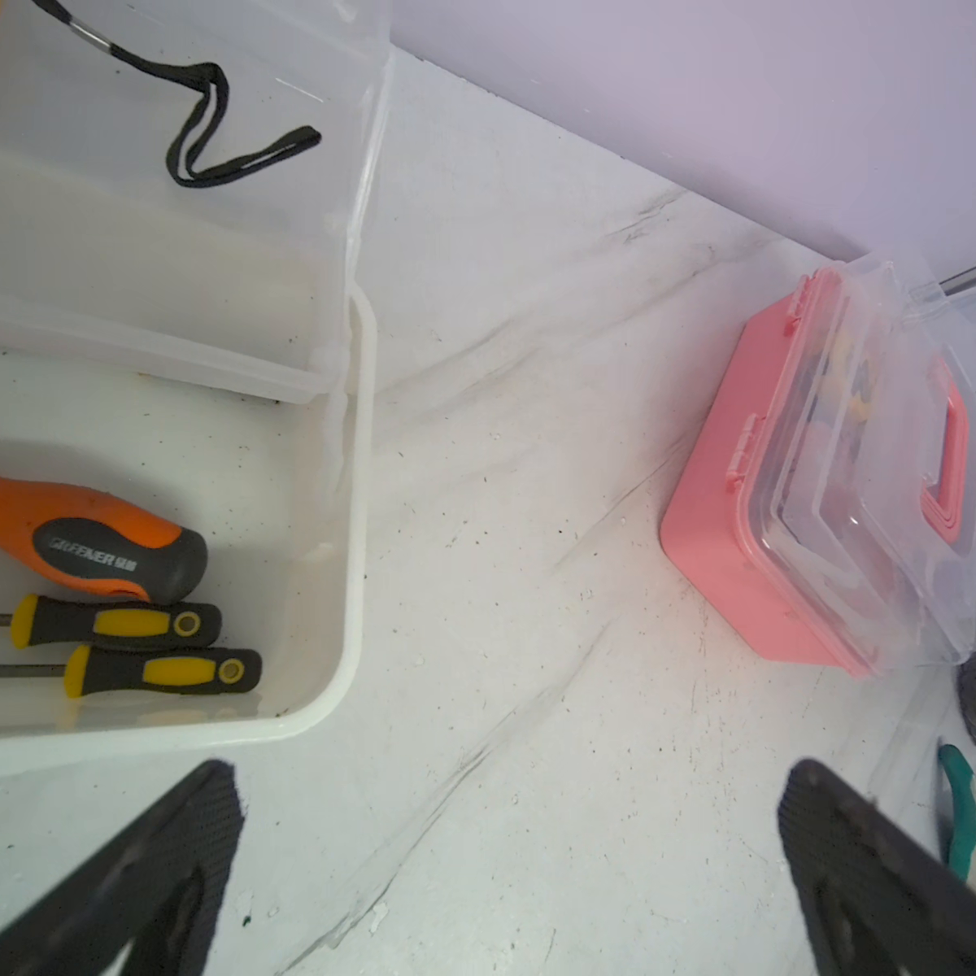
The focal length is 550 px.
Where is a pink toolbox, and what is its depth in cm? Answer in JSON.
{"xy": [819, 526], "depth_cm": 30.3}
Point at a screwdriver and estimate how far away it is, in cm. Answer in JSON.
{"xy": [76, 533], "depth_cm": 17.9}
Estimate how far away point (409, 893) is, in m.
0.24
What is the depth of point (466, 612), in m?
0.28
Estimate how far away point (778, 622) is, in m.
0.35
